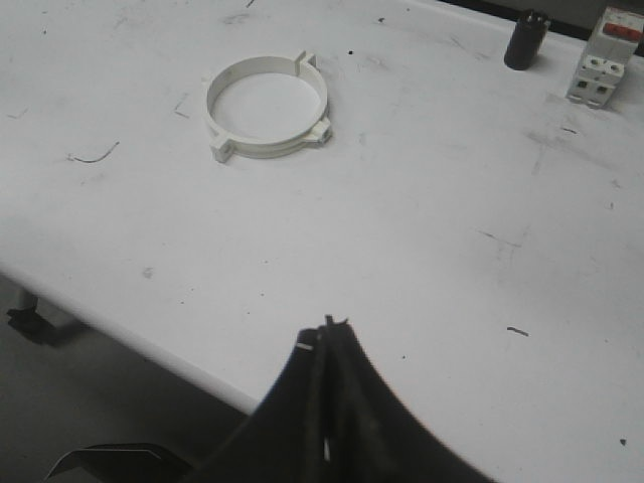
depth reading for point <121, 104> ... 505 millimetres
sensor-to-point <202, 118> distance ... 492 millimetres
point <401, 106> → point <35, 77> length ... 385 millimetres
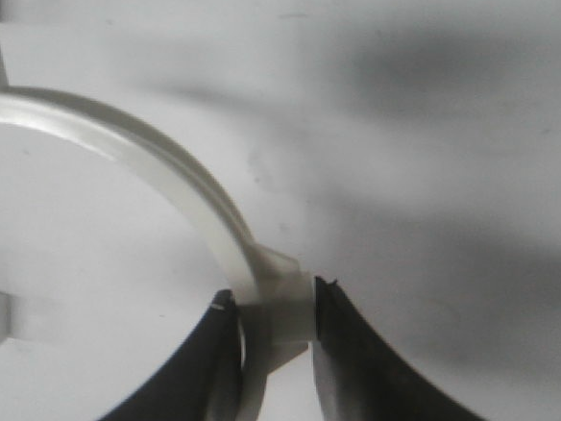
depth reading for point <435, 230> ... 177 millimetres
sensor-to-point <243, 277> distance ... 107 millimetres
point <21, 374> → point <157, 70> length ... 151 millimetres
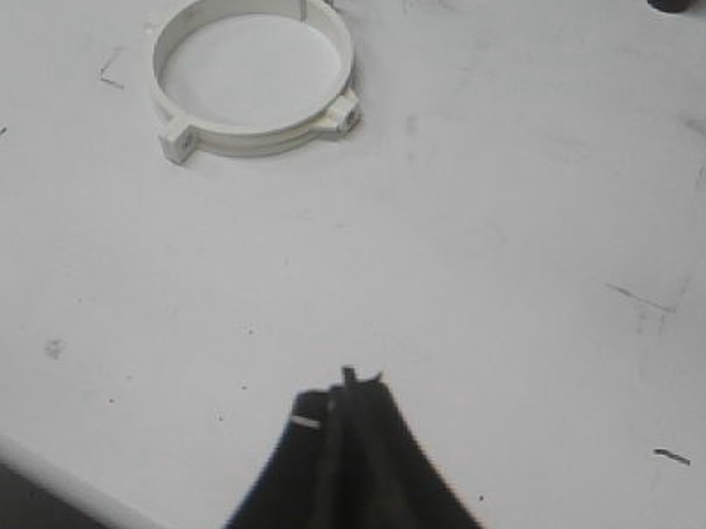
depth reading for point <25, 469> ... 398 millimetres
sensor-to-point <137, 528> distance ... 382 millimetres
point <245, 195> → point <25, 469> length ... 174 millimetres
